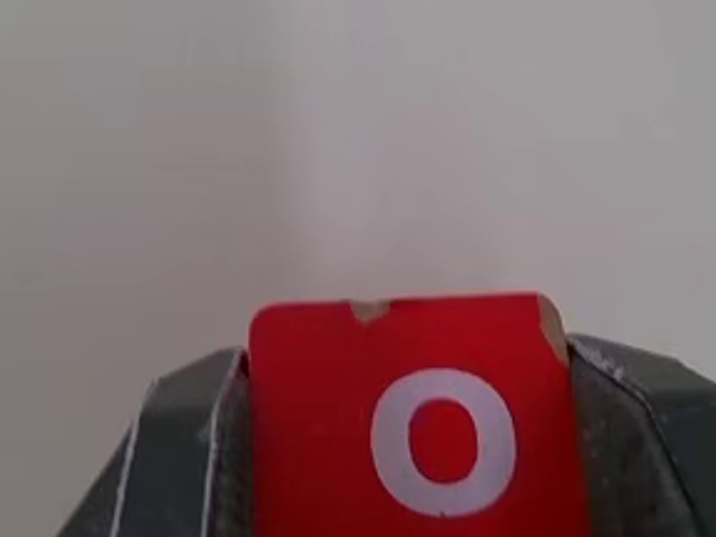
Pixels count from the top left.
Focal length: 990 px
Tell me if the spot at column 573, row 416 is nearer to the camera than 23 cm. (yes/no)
yes
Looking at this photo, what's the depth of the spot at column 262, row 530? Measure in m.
approx. 0.091 m
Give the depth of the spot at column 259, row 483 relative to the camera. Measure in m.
approx. 0.092 m
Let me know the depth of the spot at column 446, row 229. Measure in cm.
approx. 13.4 cm
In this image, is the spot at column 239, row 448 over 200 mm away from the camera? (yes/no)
no
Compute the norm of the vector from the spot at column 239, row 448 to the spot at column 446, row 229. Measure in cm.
approx. 5.7 cm
